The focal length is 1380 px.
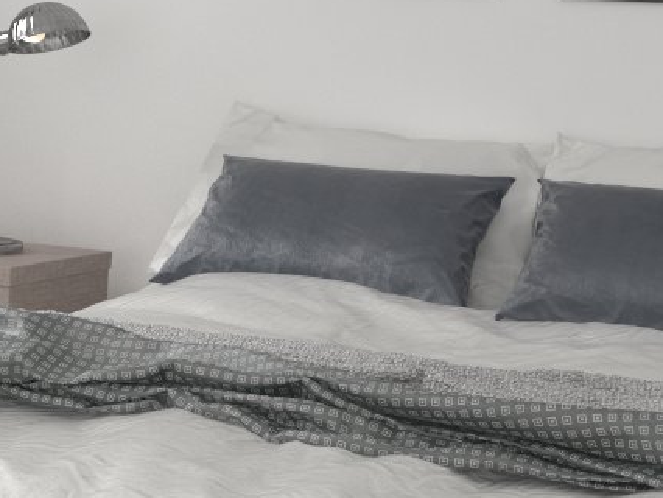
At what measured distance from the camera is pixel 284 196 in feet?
11.5

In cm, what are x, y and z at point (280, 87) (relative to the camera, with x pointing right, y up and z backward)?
(-15, 48, -410)

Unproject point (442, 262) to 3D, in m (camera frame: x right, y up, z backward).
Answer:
(0.27, -0.03, -3.28)

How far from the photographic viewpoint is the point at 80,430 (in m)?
2.15

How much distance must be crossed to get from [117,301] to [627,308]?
120cm

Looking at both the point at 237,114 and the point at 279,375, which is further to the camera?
the point at 237,114

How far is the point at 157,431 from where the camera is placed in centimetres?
204

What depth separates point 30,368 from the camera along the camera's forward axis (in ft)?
7.43

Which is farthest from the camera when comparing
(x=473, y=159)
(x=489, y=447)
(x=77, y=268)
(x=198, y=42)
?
(x=198, y=42)

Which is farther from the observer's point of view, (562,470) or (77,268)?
(77,268)

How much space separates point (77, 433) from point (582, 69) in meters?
2.12

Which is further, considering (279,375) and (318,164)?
(318,164)

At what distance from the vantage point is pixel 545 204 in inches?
134

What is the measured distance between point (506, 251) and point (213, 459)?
169 cm

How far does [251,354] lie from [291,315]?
829mm

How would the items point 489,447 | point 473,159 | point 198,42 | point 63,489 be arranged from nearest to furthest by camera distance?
1. point 63,489
2. point 489,447
3. point 473,159
4. point 198,42

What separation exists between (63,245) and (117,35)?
0.68 meters

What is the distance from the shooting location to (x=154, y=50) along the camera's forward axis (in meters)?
4.24

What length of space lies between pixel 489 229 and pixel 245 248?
0.63 meters

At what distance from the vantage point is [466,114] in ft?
12.8

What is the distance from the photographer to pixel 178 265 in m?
3.49

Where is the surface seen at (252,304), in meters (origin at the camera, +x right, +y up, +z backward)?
(-0.18, -0.12, -3.17)

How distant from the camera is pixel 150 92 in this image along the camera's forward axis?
4.26 metres
